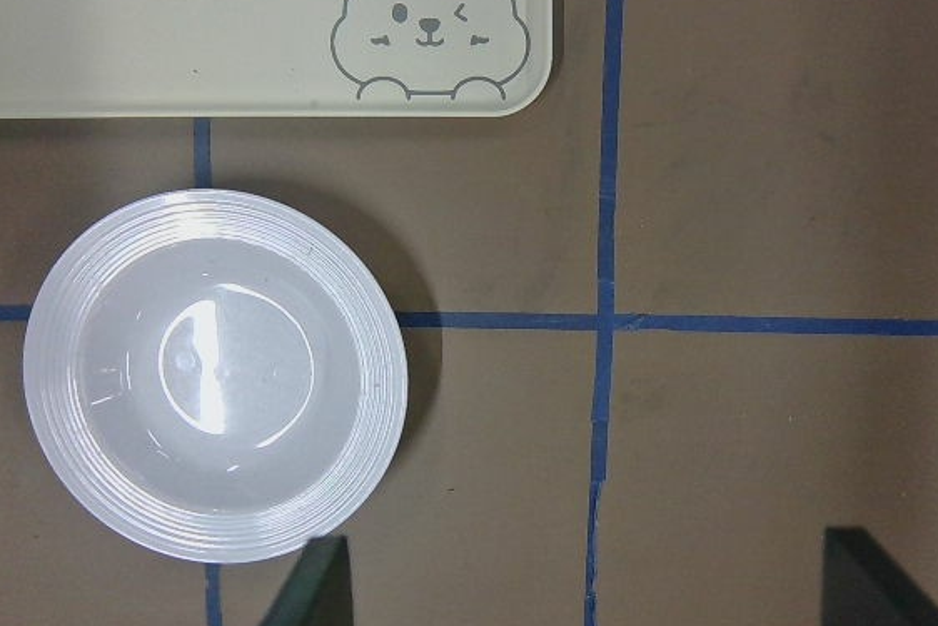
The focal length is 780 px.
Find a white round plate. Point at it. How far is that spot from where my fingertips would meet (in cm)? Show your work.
Where the fingertips would meet: at (581, 548), depth ≈ 16.0 cm
White round plate: at (214, 356), depth ≈ 47.3 cm
Forward = object depth - fingertip depth = 47.3 - 16.0 = 31.3 cm
Right of the fingertips ≈ -20.1 cm
Down from the fingertips ≈ -0.4 cm
Distance = √(forward² + right² + down²) = √(31.3² + (-20.1)² + (-0.4)²) = 37.2 cm
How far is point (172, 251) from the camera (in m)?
0.45
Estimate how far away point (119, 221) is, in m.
0.44
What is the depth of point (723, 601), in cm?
50.4
